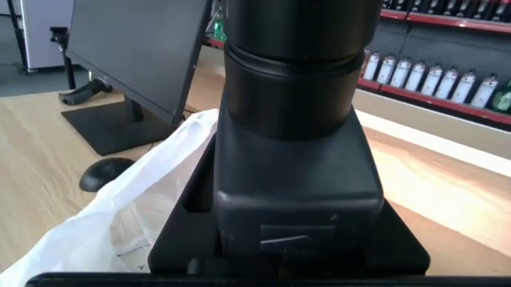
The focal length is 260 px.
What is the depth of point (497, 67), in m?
1.498
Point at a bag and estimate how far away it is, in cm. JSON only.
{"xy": [101, 241], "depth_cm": 29.6}
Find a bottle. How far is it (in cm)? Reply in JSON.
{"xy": [449, 78], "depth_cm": 150.0}
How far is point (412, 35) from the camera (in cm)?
168.3
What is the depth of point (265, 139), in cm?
7.2
